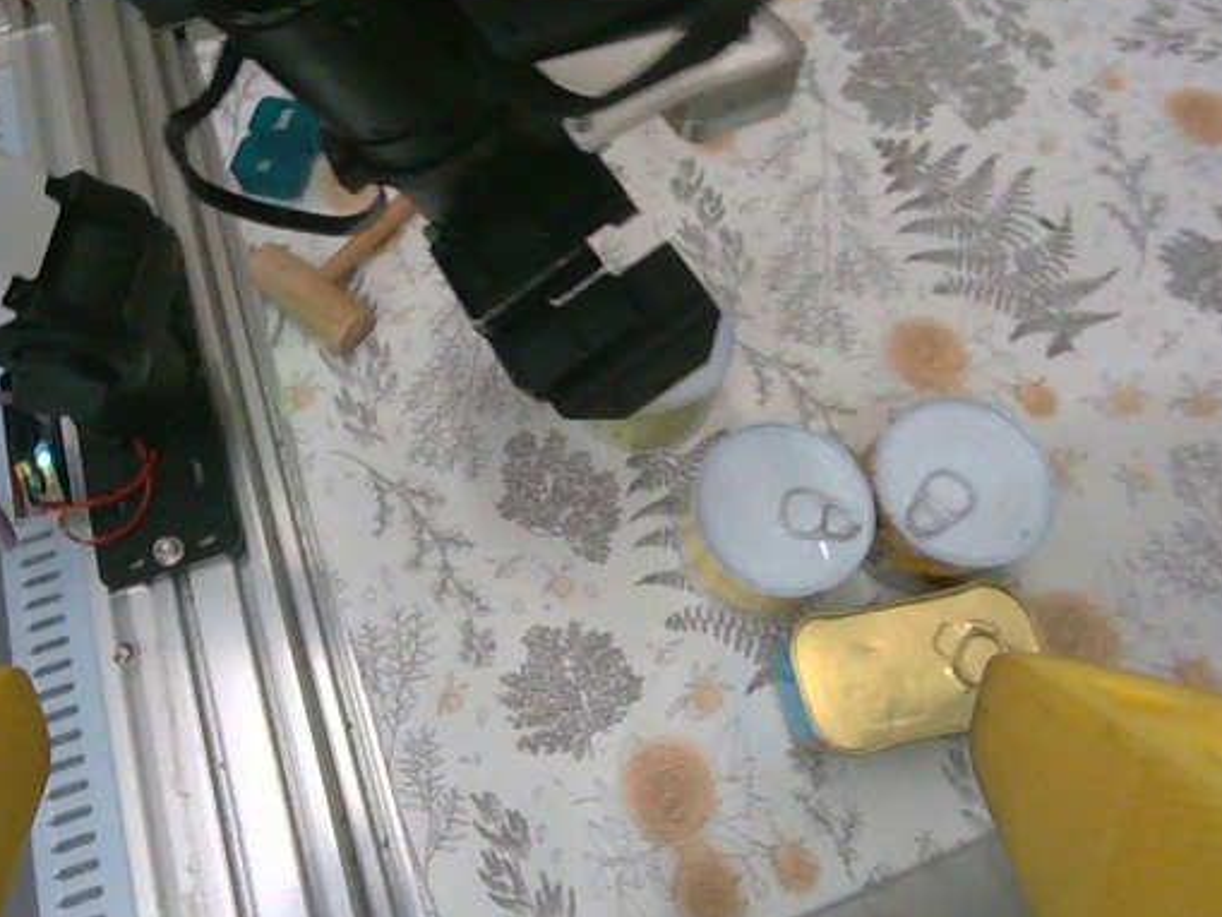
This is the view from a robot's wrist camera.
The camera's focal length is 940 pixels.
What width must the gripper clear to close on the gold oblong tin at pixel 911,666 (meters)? Approx. 0.052 m
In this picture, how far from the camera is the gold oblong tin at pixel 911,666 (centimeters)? Approx. 37.1 cm
